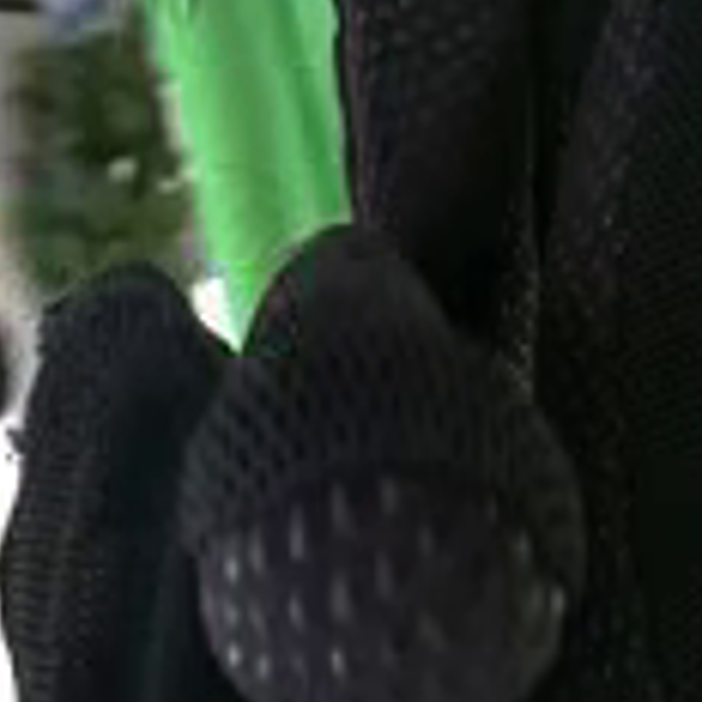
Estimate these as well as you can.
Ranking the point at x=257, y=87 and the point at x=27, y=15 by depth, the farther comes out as the point at x=27, y=15.
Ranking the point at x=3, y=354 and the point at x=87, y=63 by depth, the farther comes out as the point at x=87, y=63.
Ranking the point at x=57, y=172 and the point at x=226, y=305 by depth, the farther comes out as the point at x=57, y=172.
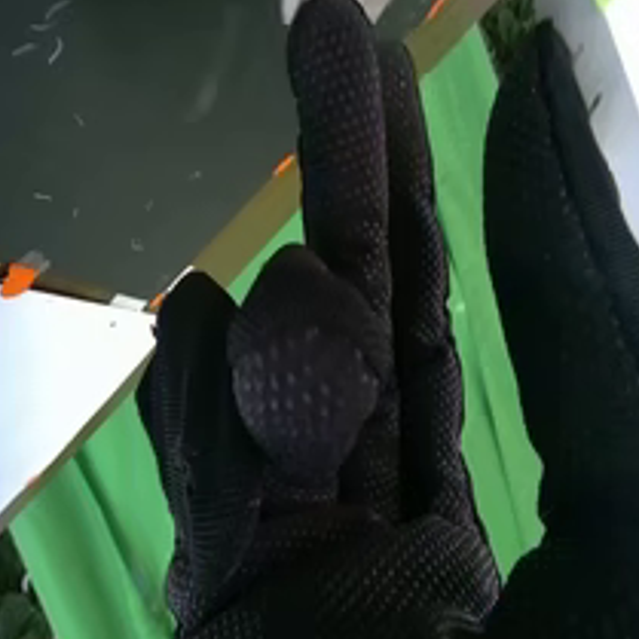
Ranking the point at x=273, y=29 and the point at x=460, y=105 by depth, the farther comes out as the point at x=460, y=105.
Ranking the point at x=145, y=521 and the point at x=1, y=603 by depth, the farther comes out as the point at x=1, y=603.
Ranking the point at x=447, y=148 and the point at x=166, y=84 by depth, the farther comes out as the point at x=447, y=148.
